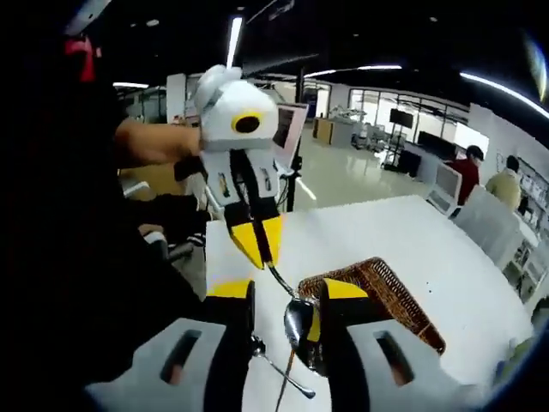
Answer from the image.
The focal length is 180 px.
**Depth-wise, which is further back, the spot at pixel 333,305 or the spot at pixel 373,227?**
the spot at pixel 373,227

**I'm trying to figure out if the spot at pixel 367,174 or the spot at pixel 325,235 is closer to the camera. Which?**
the spot at pixel 325,235

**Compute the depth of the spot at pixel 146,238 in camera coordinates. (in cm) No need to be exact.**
56 centimeters

